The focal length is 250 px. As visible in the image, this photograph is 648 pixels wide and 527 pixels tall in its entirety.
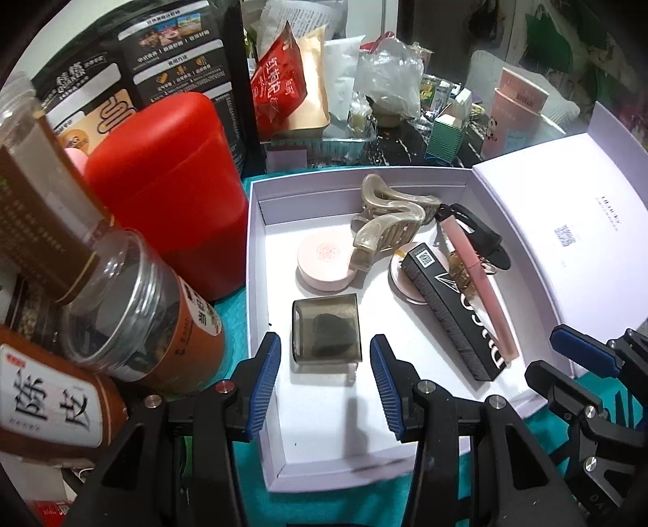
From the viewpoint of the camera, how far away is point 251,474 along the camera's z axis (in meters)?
0.132

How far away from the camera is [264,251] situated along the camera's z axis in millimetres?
215

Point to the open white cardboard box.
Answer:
(255, 260)

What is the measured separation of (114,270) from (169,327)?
4.1 centimetres

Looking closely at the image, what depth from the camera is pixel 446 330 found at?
173 mm

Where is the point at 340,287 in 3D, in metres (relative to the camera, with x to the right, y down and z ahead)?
(0.014, 0.010, 0.195)

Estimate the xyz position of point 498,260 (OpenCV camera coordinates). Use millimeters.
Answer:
(140, -11, 162)

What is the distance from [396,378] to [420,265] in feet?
0.348

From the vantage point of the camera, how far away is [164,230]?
0.124m

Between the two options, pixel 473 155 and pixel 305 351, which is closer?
pixel 305 351

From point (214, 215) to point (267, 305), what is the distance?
0.085 metres

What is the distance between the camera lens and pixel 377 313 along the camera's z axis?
0.193m

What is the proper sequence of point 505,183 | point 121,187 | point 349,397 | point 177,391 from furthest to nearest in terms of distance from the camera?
1. point 505,183
2. point 349,397
3. point 177,391
4. point 121,187

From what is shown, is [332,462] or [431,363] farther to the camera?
[431,363]

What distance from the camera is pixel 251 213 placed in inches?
7.09

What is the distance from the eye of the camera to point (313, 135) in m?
0.250

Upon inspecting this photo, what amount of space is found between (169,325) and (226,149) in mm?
115

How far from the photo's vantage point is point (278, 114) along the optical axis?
0.738 ft
